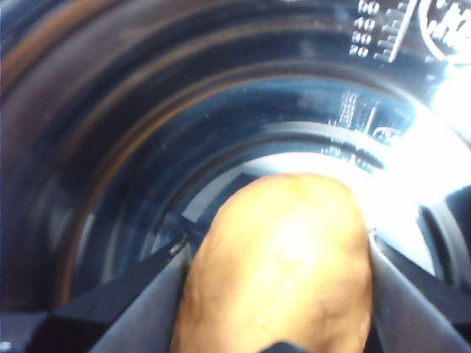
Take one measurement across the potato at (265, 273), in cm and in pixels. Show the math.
Actual size ≈ 5.6 cm
Endpoints: (188, 273), (371, 273)
Size in pixels = 371 - 188 = 183 px
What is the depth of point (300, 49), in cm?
14.3
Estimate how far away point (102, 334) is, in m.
0.081
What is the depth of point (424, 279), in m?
0.100
